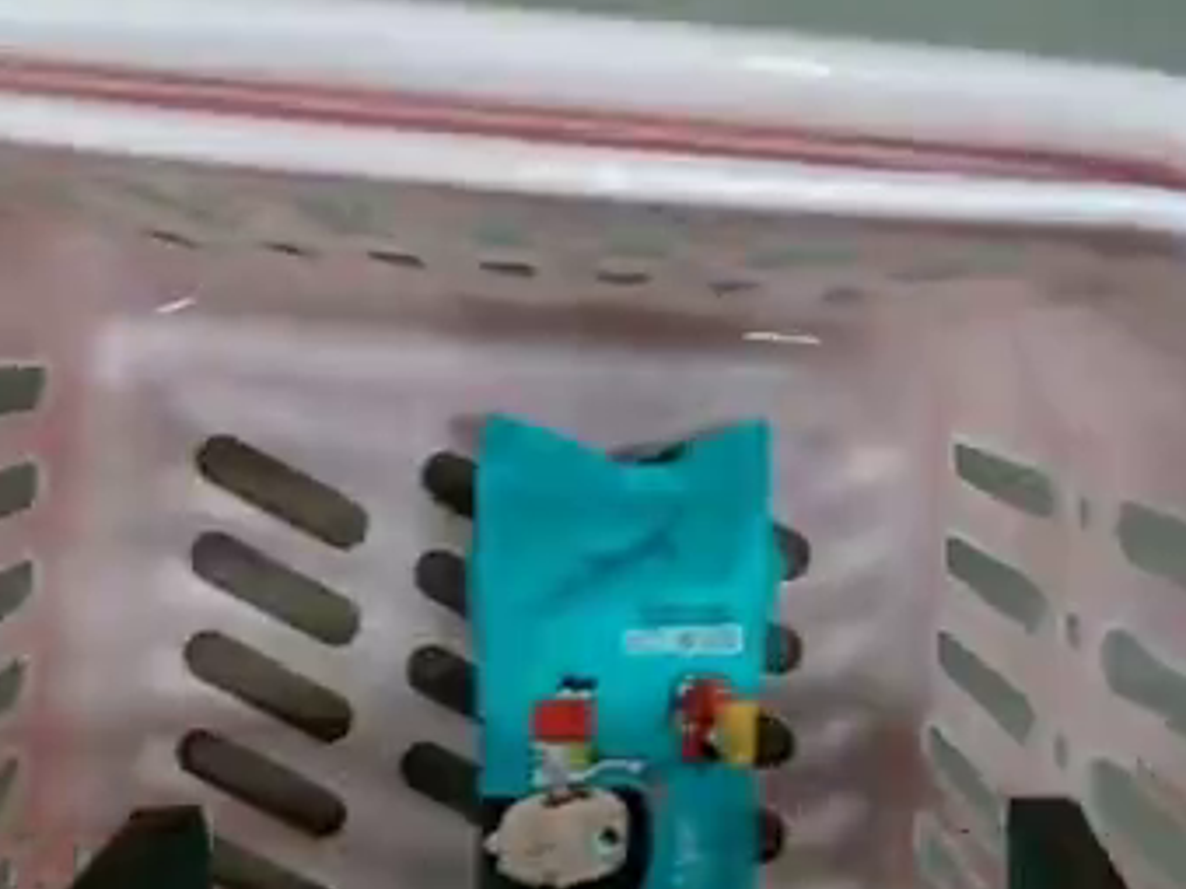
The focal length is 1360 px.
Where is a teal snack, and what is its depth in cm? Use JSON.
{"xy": [624, 575], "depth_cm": 22.2}
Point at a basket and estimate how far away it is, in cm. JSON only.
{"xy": [40, 320], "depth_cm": 21.8}
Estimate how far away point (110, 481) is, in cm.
24.2
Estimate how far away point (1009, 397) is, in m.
0.203
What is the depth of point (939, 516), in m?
0.242
